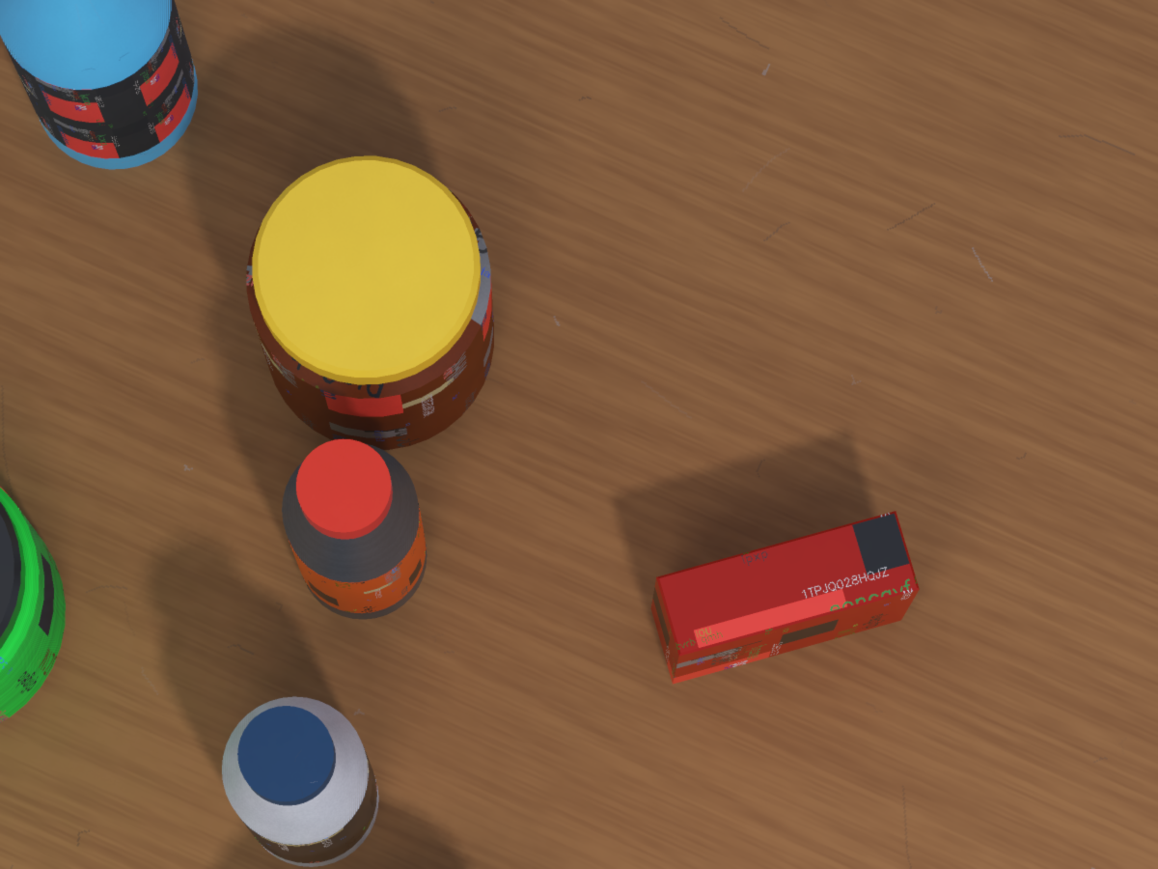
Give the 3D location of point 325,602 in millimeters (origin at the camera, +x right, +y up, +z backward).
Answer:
(-87, -58, -1386)

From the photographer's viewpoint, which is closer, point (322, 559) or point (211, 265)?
point (322, 559)

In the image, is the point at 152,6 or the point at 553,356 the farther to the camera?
the point at 553,356

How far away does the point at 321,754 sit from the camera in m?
1.251

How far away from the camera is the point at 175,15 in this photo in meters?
1.348

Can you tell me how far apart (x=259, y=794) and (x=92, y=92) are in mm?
248

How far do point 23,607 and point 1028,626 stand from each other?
1.146ft

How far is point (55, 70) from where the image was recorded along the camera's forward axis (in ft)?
4.302

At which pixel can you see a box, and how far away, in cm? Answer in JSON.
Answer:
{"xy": [784, 597], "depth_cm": 132.9}

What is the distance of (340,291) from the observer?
1.303 metres

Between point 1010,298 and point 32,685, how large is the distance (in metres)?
0.369

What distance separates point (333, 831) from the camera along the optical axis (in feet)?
4.253

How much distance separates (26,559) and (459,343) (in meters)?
0.159

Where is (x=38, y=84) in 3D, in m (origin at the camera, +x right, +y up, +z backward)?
(-0.180, 0.117, -1.339)

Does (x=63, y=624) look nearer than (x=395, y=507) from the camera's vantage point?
No

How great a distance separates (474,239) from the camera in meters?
1.308

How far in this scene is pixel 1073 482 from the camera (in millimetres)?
1410

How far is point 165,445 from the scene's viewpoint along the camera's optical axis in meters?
1.410
